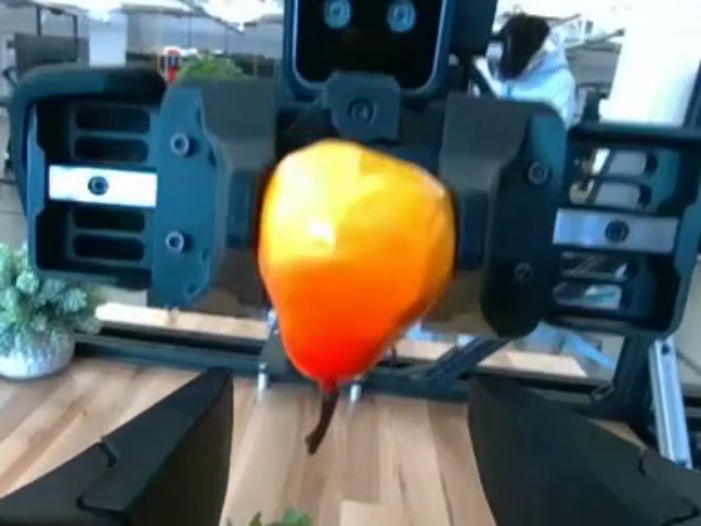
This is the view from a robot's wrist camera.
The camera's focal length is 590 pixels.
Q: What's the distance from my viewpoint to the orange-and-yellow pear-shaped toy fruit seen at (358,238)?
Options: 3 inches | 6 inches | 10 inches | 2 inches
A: 3 inches
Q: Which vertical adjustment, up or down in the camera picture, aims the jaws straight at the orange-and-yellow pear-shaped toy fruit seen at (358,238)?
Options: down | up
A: up
